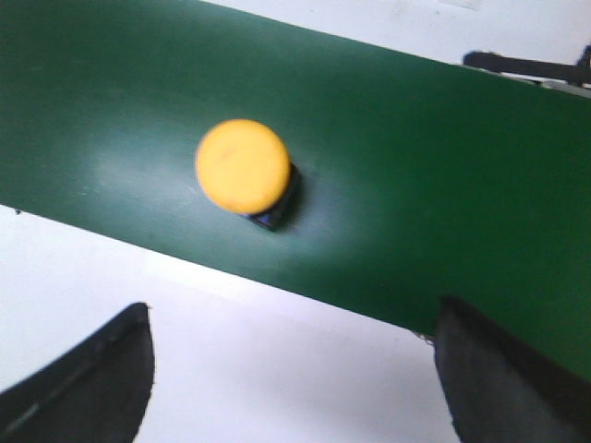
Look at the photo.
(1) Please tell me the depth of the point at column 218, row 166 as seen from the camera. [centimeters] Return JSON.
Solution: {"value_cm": 16.8}
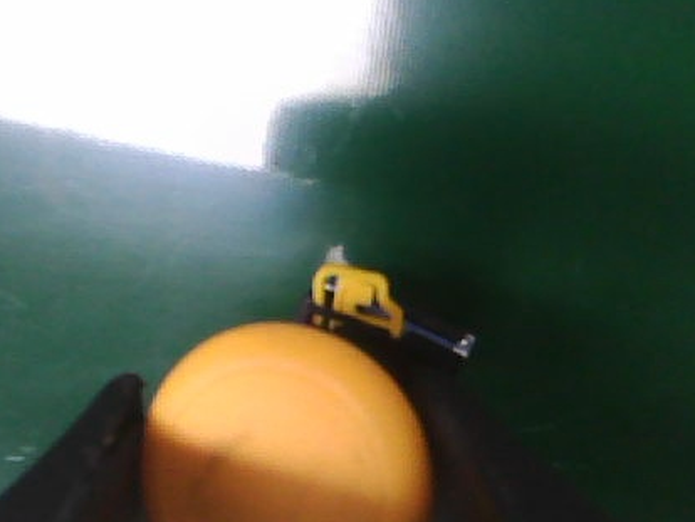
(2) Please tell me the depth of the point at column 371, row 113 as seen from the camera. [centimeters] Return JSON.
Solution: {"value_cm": 17.9}
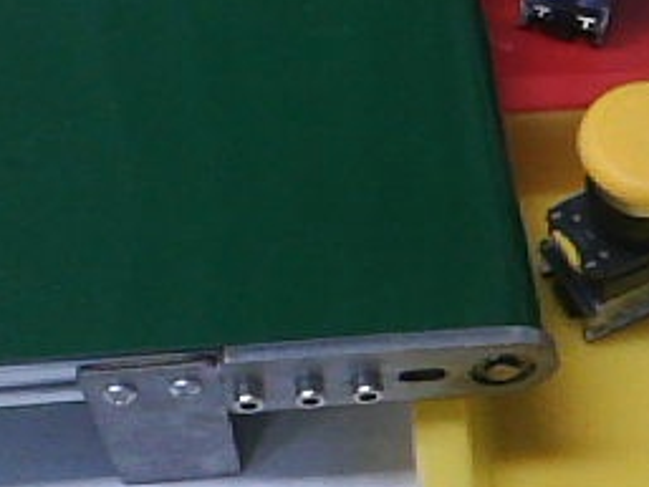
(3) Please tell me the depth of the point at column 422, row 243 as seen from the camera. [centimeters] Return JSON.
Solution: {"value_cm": 30.4}
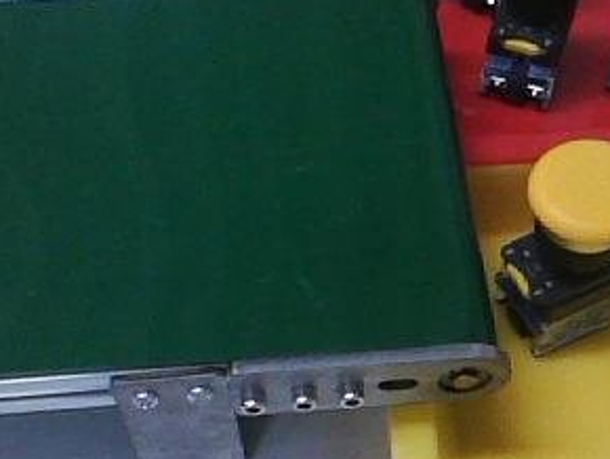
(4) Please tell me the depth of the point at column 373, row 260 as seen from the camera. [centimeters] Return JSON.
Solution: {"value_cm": 30.7}
